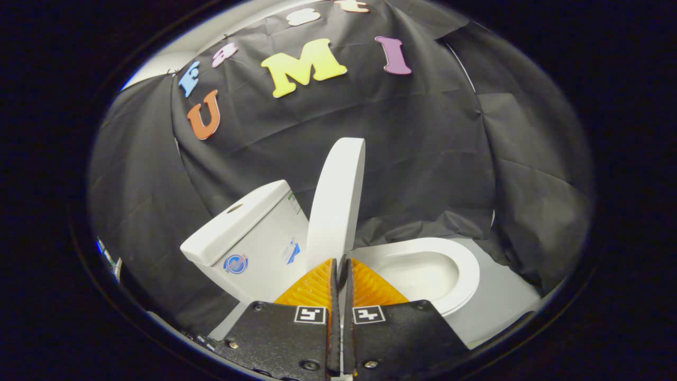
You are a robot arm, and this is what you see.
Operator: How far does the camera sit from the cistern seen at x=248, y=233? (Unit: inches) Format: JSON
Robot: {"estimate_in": 11.2}
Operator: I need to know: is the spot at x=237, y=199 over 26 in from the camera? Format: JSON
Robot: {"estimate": true}
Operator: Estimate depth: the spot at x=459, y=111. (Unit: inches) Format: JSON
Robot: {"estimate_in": 24.9}
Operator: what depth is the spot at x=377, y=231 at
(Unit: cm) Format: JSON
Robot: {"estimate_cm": 109.2}
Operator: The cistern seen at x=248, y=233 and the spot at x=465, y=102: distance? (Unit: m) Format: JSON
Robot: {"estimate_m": 1.091}
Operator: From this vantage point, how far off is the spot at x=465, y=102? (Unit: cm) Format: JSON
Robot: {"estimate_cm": 59.2}
